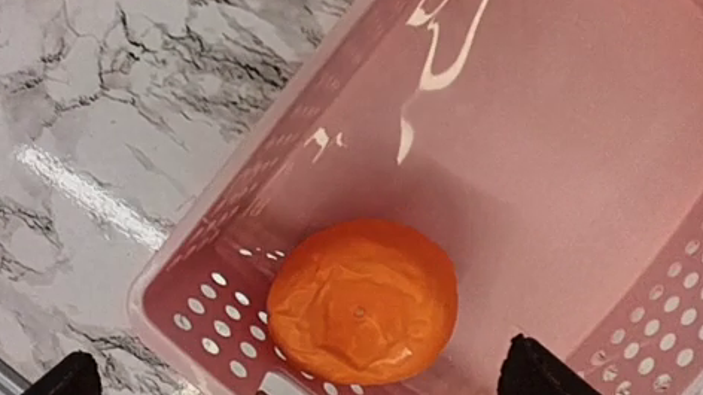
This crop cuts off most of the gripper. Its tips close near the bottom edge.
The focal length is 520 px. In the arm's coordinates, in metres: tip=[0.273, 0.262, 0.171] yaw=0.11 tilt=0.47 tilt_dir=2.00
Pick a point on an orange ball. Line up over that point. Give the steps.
Orange ball: pixel (361, 298)
Spot straight below the gripper: (337, 250)
Gap right in the picture ≈ 0.010 m
Gap up in the picture ≈ -0.017 m
Picture right, in the arm's axes = (cos(yaw), sin(yaw)) = (cos(0.11), sin(0.11)) = (0.994, 0.110)
Picture up, in the arm's axes = (-sin(yaw), cos(yaw)) = (-0.110, 0.994)
Move = gap right × picture right + gap up × picture up = 0.010 × (0.994, 0.110) + (-0.017) × (-0.110, 0.994) = (0.012, -0.016) m
Goal = tip + move = (0.273, 0.262) + (0.012, -0.016) = (0.285, 0.246) m
Distance to move = √(0.012² + (-0.016)²) = 0.02000 m
Lined up before the move (within 0.02 m)? 0.02000 ≥ 0.02, so no
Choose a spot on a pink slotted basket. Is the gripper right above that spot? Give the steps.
Pink slotted basket: pixel (547, 90)
Spot straight below the gripper: (337, 250)
Gap right in the picture ≈ 0.102 m
Gap up in the picture ≈ 0.065 m
Picture right, in the arm's axes = (cos(yaw), sin(yaw)) = (cos(0.11), sin(0.11)) = (0.994, 0.110)
Picture up, in the arm's axes = (-sin(yaw), cos(yaw)) = (-0.110, 0.994)
Move = gap right × picture right + gap up × picture up = 0.102 × (0.994, 0.110) + 0.065 × (-0.110, 0.994) = (0.094, 0.076) m
Goal = tip + move = (0.273, 0.262) + (0.094, 0.076) = (0.367, 0.338) m
Distance to move = √(0.094² + 0.076²) = 0.121 m
Lined up (within 0.02 m)? 0.121 ≥ 0.02, so no
